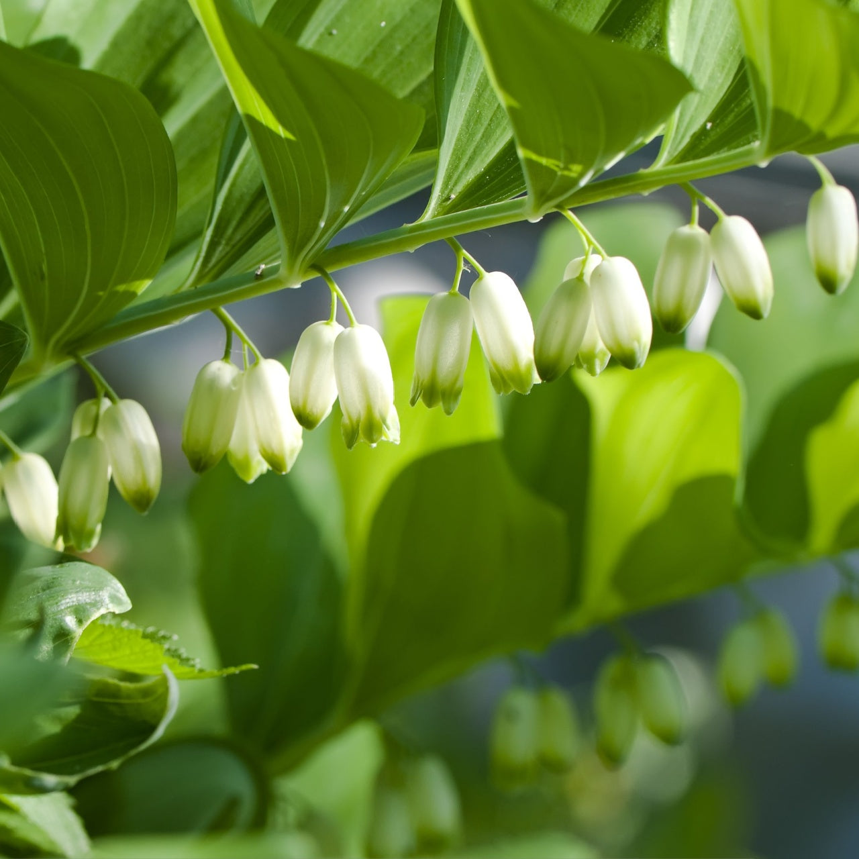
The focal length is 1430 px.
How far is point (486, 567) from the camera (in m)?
0.269
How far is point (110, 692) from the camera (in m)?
0.185
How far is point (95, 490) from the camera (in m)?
0.205
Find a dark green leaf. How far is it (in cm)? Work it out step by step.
Pixel: (268, 606)
Edges: (224, 464), (296, 739)
Span in pixels = √((296 - 224)² + (739 - 464)²) = 284 px
Physical span ≈ 5.6 cm
Distance from the camera = focal length · physical span / span in pixels = 1430 · 5.6 / 284 = 28.2 cm
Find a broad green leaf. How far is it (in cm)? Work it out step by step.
Pixel: (413, 427)
Edges: (349, 615), (426, 298)
Span in pixels = √((426 - 349)² + (615 - 298)²) = 326 px
Physical span ≈ 5.9 cm
Distance from the camera = focal length · physical span / span in pixels = 1430 · 5.9 / 326 = 25.9 cm
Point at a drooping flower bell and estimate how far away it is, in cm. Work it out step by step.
Pixel: (564, 321)
Edges: (545, 380), (590, 254)
Span in pixels = √((590 - 545)² + (380 - 254)²) = 134 px
Physical span ≈ 1.8 cm
Distance from the camera = focal length · physical span / span in pixels = 1430 · 1.8 / 134 = 19.2 cm
